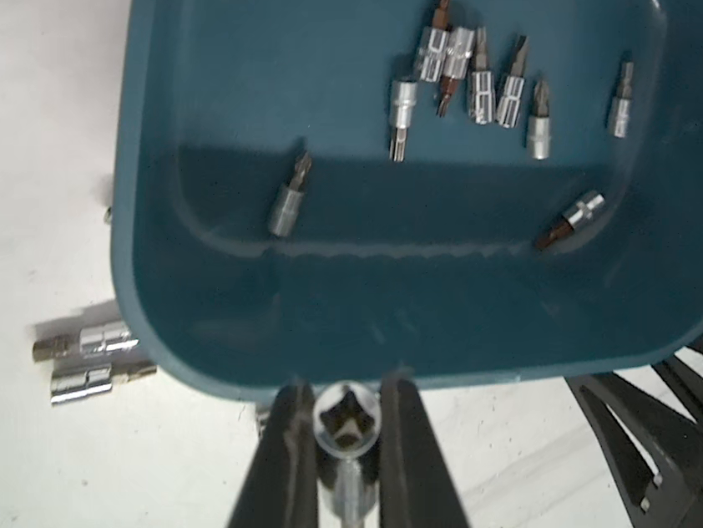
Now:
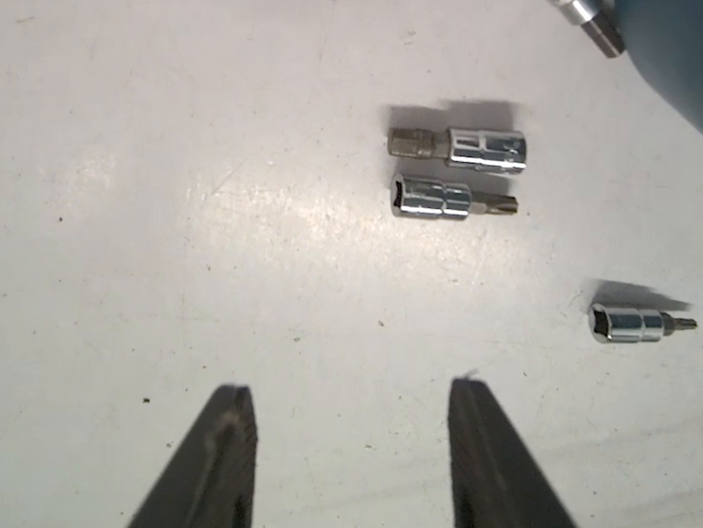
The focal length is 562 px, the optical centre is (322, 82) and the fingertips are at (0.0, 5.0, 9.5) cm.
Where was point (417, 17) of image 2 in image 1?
[34, 260]
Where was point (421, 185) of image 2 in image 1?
[68, 376]
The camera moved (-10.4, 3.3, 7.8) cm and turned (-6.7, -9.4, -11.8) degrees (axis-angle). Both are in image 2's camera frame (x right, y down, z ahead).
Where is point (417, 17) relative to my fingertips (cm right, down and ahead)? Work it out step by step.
Match in image 1: (34, 260)
Lens distortion: small
Without the rotation = (34, 260) rotated by (6.7, 9.4, 11.8) degrees = (126, 133)
Disparity in x = 126 - 417 = -291 px
Pixels from centre = 126 - 322 = -196 px
Depth = (focal length * move right - pixels from centre * move ahead) / disparity = (562 * (-10.4) - (-196) * 7.8) / (-291) = (-5844.8 - (-1528.8)) / (-291) = -4316 / (-291) = 14.8 cm
Right of the camera = (x - centre x) * depth / focal length = (417 - 322) * 14.8 / 562 = 2.5 cm
Down from the camera = (y - centre y) * depth / focal length = (17 - 82) * 14.8 / 562 = -1.7 cm
From the fingertips = (right, down, depth) - fingertips = (2.5, -1.7, 14.8) - (0.0, 5.0, 9.5) = (2.5, -6.7, 5.3) cm
Is that point where the fingertips would close? no
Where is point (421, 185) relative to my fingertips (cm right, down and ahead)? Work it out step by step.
Match in image 1: (68, 376)
Lens distortion: small
Without the rotation = (68, 376) rotated by (6.7, 9.4, 11.8) degrees = (139, 240)
Disparity in x = 139 - 421 = -282 px
Pixels from centre = 139 - 322 = -183 px
Depth = (focal length * move right - pixels from centre * move ahead) / disparity = (562 * (-10.4) - (-183) * 7.8) / (-282) = (-5844.8 - (-1427.4)) / (-282) = -4417.4 / (-282) = 15.7 cm
Right of the camera ≈ 2.7 cm
Down from the camera ≈ 2.7 cm
From the fingertips = (right, down, depth) - fingertips = (2.7, 2.7, 15.7) - (0.0, 5.0, 9.5) = (2.7, -2.3, 6.2) cm
Is that point where the fingertips would close? no
